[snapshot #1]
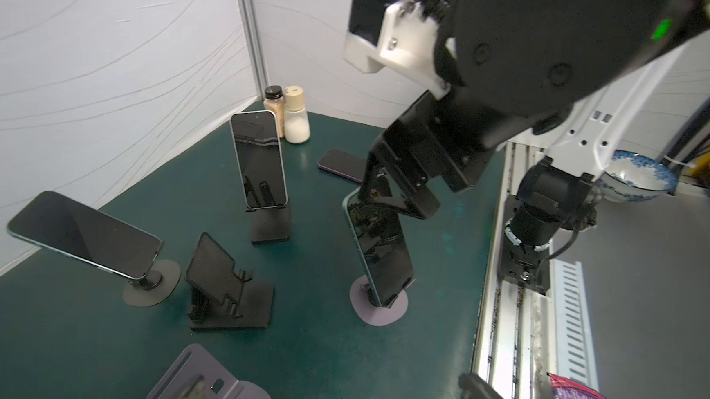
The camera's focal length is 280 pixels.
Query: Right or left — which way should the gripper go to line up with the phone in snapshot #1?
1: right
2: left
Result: 2
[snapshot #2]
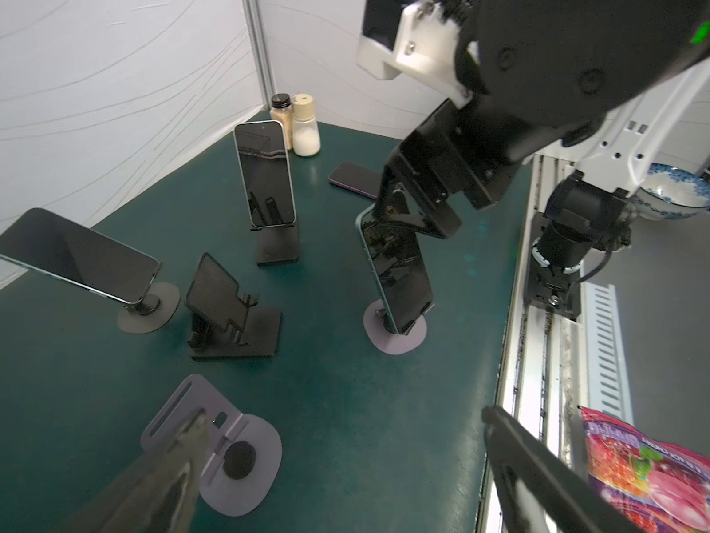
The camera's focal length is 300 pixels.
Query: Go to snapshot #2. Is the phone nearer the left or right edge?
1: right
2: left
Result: 2
